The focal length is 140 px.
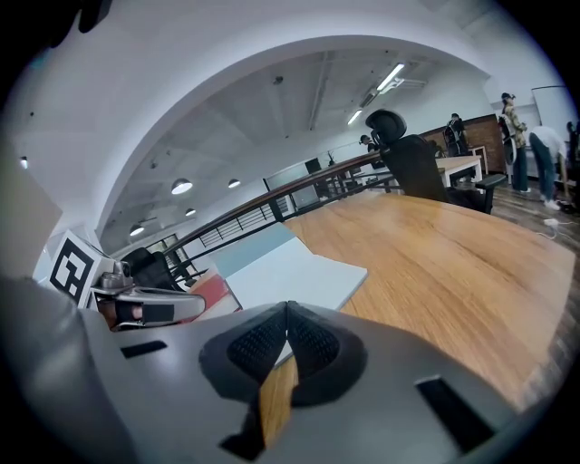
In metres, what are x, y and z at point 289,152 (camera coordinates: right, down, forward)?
(0.005, -3.255, 5.077)

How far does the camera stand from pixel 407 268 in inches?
7.29

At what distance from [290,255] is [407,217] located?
13.73 inches

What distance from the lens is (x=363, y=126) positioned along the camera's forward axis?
4359mm

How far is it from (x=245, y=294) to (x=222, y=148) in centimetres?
502.7

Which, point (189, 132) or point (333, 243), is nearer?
point (333, 243)

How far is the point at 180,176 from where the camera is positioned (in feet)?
12.146

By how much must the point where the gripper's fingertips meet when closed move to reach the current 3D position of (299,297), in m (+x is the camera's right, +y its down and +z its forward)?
(0.025, 0.060, 0.120)

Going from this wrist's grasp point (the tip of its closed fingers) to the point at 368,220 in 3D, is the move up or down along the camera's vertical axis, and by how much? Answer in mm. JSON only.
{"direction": "up", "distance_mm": 94}

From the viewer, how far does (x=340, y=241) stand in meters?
0.373

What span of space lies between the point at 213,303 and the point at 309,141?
605.8 centimetres

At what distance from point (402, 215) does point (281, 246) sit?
1.228 ft

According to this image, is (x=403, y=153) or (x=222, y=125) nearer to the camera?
(x=403, y=153)

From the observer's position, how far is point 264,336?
7.1 centimetres

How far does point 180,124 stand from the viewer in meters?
2.217

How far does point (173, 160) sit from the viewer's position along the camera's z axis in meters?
3.034

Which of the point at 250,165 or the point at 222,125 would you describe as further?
the point at 250,165

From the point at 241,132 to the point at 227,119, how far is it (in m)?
0.751

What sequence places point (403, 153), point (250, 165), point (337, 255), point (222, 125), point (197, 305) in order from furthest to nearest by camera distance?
point (250, 165)
point (222, 125)
point (403, 153)
point (337, 255)
point (197, 305)

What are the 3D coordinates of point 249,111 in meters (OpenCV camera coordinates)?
(-1.095, -3.346, 2.970)

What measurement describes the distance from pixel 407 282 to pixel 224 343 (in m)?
0.241

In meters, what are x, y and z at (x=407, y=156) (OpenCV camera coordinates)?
(0.563, -0.367, 0.482)

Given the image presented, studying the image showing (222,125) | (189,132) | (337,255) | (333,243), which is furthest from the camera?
(222,125)

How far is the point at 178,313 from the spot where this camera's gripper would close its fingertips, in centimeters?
12.4

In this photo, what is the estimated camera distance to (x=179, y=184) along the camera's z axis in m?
2.457

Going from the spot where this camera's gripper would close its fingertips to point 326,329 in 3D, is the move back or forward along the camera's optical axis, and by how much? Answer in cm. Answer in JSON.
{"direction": "back", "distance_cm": 4.4}

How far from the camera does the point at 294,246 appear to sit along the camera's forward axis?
35.0cm
